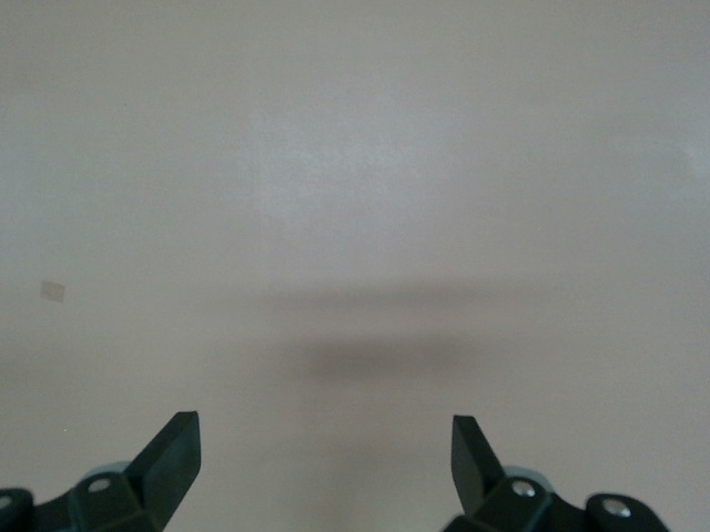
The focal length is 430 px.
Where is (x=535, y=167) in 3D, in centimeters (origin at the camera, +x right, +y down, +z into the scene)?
(22.8, -12.8, 54.9)

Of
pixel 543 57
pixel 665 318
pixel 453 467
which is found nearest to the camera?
pixel 453 467

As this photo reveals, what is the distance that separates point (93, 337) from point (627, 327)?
718 mm

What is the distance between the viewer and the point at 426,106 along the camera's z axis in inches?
21.24

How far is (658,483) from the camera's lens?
59.8cm

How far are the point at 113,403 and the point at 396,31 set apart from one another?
61.6cm

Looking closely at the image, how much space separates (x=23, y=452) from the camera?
1.936 feet

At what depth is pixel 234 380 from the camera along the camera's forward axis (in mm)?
579

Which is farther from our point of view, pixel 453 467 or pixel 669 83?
pixel 669 83

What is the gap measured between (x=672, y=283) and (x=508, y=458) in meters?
0.324

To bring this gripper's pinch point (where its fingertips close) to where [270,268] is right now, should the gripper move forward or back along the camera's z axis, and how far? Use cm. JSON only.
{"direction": "forward", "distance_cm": 39.8}

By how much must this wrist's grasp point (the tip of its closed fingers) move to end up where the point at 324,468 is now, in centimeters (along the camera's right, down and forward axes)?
(-3.5, 21.9, 43.0)

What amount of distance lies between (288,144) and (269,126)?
3.3cm

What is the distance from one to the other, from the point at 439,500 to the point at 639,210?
478 millimetres

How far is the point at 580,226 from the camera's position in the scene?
0.557 m

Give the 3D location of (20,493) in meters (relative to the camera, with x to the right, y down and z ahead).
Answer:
(-0.098, 0.066, 0.124)

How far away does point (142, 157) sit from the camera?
54.6cm

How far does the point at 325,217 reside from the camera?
21.83 inches

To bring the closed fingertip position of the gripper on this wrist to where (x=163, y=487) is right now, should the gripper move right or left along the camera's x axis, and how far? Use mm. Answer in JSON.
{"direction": "left", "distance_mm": 45}

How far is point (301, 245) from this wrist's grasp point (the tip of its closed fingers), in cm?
40.9

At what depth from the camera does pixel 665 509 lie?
0.603m

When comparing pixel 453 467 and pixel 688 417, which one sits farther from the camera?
pixel 688 417

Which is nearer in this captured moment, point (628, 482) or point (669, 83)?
point (669, 83)

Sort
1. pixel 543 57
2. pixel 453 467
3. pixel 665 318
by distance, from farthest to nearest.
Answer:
pixel 665 318, pixel 543 57, pixel 453 467

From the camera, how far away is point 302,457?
1.942 feet

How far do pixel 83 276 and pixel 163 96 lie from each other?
0.257 meters

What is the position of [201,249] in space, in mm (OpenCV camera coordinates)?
(-204, -23, 559)
